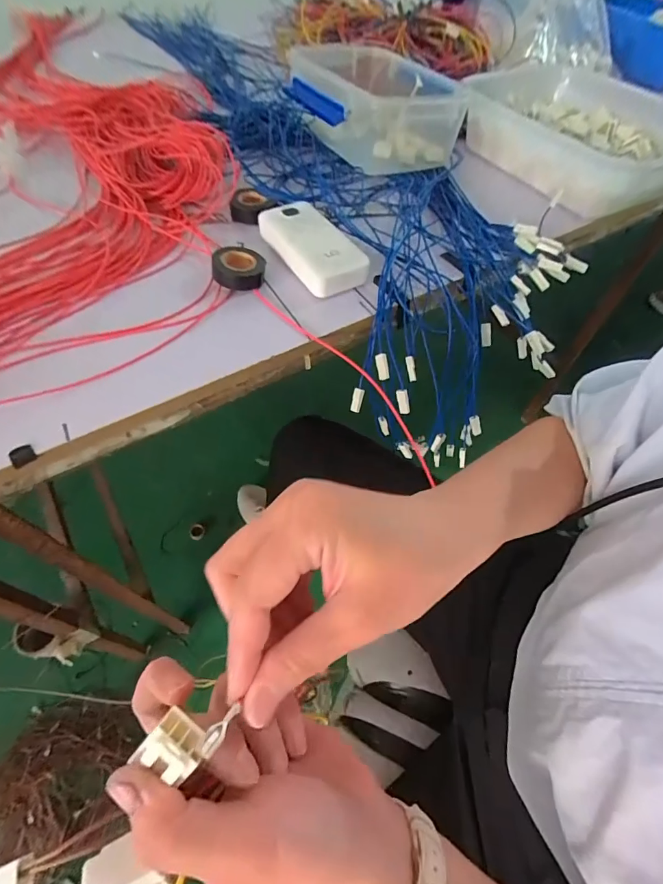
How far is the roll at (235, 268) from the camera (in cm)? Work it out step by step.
Endpoints: (211, 268), (265, 268)
Real size ≈ 5.9 cm
Size in pixels = 265 - 211 = 54 px
Focal length ≈ 410 px
Distance = focal length · real size / size in pixels = 410 · 5.9 / 54 = 44.8 cm
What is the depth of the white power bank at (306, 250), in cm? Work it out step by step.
Endpoints: (271, 208), (353, 289)
Real size ≈ 13.0 cm
Size in pixels = √((353 - 271)² + (289 - 208)²) = 115 px
Distance = focal length · real size / size in pixels = 410 · 13.0 / 115 = 46.3 cm
